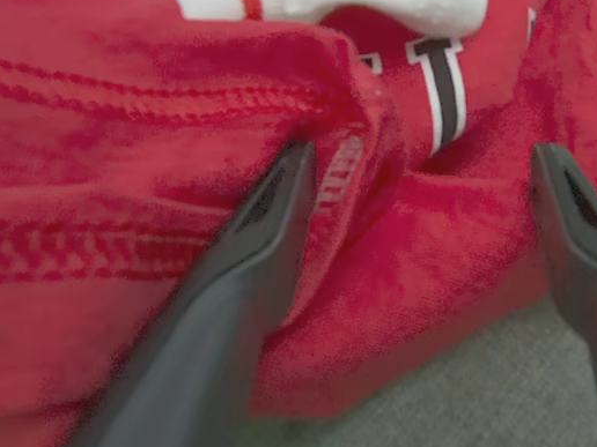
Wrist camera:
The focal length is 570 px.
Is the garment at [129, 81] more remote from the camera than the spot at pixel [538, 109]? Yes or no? No.
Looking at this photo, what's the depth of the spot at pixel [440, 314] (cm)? 10.8
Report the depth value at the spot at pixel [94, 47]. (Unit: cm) 9.8
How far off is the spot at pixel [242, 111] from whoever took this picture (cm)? 10.4
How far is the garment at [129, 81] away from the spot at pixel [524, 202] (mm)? 77
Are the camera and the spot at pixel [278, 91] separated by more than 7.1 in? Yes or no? No.
